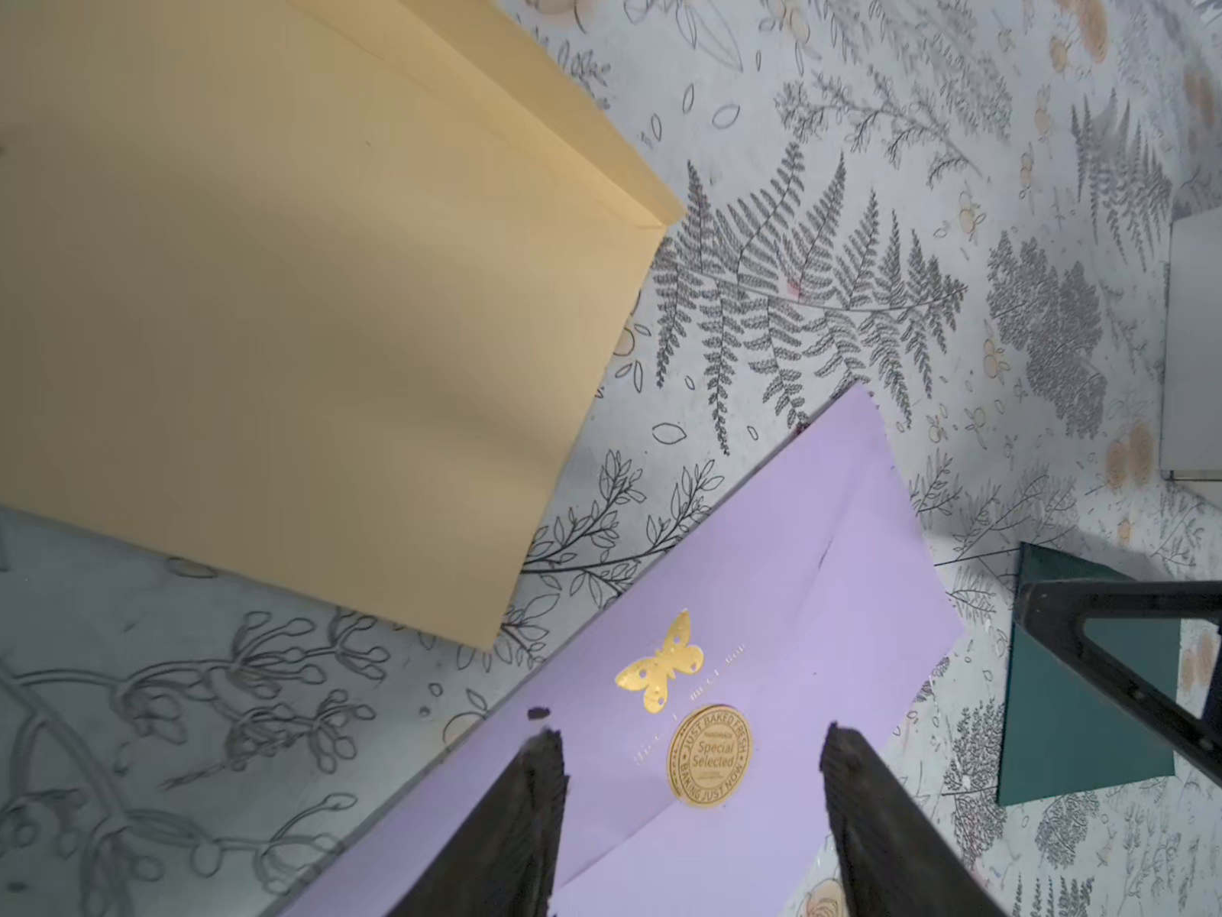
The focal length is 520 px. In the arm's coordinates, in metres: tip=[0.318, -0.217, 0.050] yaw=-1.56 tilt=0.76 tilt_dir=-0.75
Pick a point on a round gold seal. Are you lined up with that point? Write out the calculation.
Round gold seal: at (709, 753)
Going straight down, the gripper lands at: (596, 683)
Offset right in the picture ~ 0.035 m
Offset up in the picture ~ -0.025 m
Picture right, in the arm's axes = (cos(yaw), sin(yaw)) = (cos(-1.56), sin(-1.56)) = (0.011, -1.000)
Picture up, in the arm's axes = (-sin(yaw), cos(yaw)) = (1.000, 0.011)
Move = offset right * picture right + offset up * picture up = 0.035 * (0.011, -1.000) + (-0.025) * (1.000, 0.011) = (-0.025, -0.035) m
Target = tip + move = (0.318, -0.217) + (-0.025, -0.035) = (0.293, -0.252) m
Length of the move = sqrt((-0.025)**2 + (-0.035)**2) = 0.043 m
Lined up (within 0.02 m)? 0.043 >= 0.02, so no
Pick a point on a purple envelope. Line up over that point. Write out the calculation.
Purple envelope: at (822, 622)
Going straight down, the gripper lands at: (596, 683)
Offset right in the picture ~ 0.080 m
Offset up in the picture ~ 0.004 m
Picture right, in the arm's axes = (cos(yaw), sin(yaw)) = (cos(-1.56), sin(-1.56)) = (0.011, -1.000)
Picture up, in the arm's axes = (-sin(yaw), cos(yaw)) = (1.000, 0.011)
Move = offset right * picture right + offset up * picture up = 0.080 * (0.011, -1.000) + 0.004 * (1.000, 0.011) = (0.005, -0.080) m
Target = tip + move = (0.318, -0.217) + (0.005, -0.080) = (0.323, -0.297) m
Length of the move = sqrt(0.005**2 + (-0.080)**2) = 0.080 m
Lined up already (within 0.02 m)? 0.080 >= 0.02, so no
